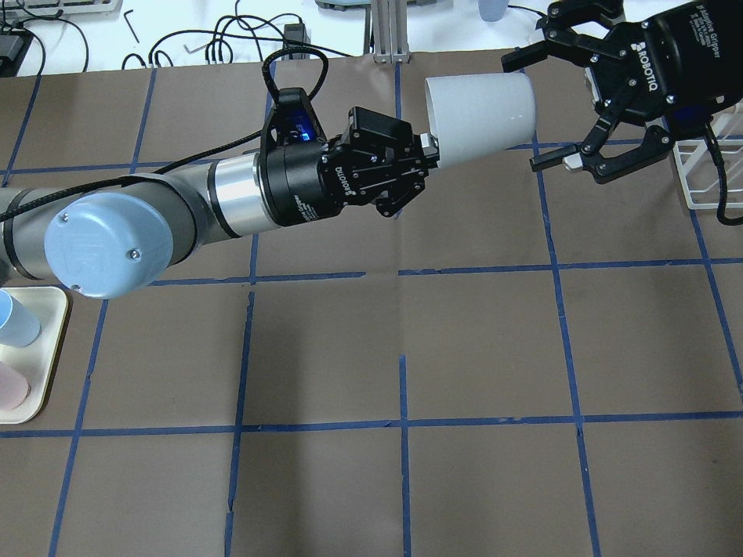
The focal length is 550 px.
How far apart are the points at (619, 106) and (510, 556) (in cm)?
56.6
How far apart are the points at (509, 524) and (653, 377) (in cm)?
29.9
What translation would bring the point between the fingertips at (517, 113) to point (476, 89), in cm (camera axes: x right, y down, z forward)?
-3.8, -1.3, -2.1
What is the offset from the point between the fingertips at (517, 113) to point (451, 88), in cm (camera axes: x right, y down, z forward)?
-5.8, -1.4, -2.1
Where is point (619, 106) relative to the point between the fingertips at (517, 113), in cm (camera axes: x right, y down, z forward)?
6.9, 0.7, -4.0
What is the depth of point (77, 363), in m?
0.851
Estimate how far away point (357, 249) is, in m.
0.908
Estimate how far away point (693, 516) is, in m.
0.718
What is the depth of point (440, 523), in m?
0.725
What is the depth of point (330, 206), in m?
0.501
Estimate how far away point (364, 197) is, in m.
0.518
